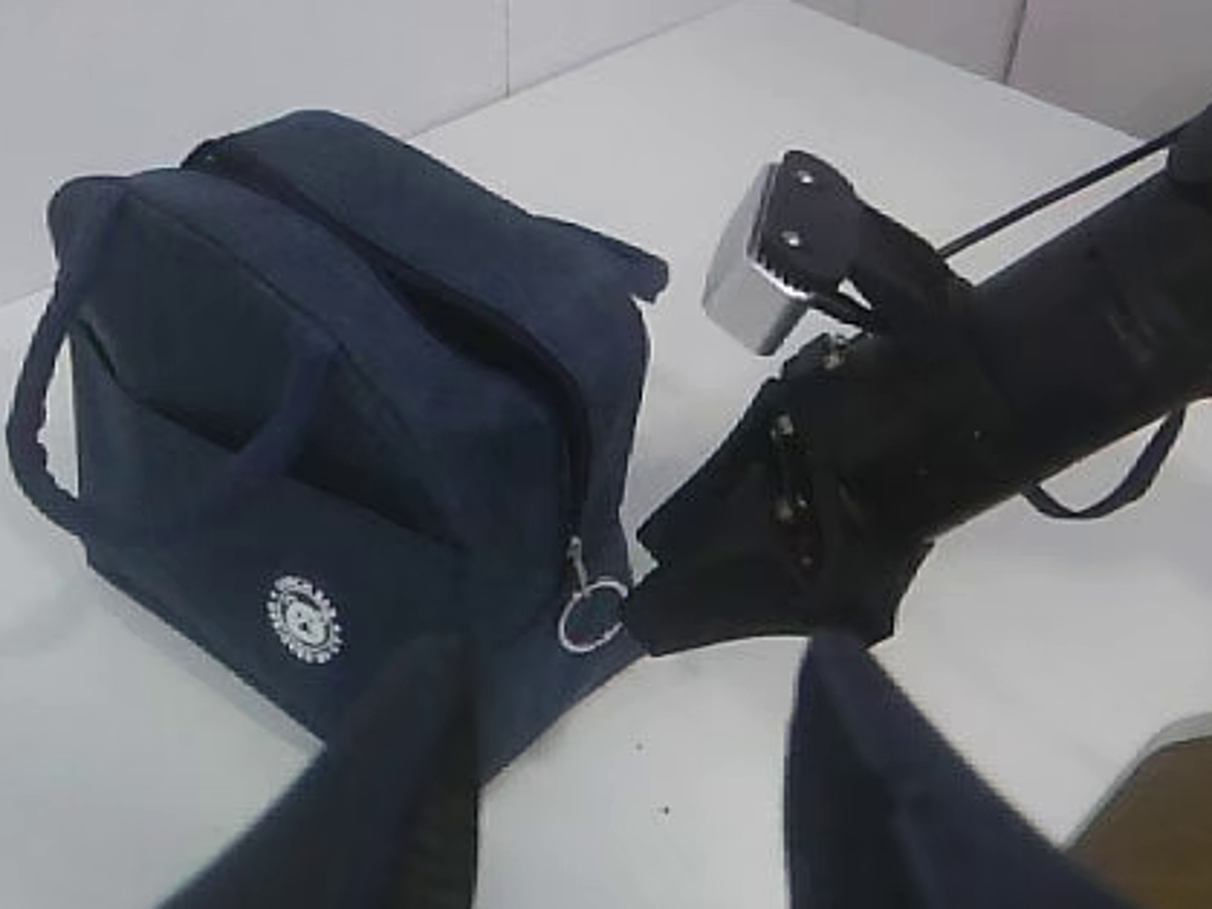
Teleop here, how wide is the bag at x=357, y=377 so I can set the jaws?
21.2 cm.
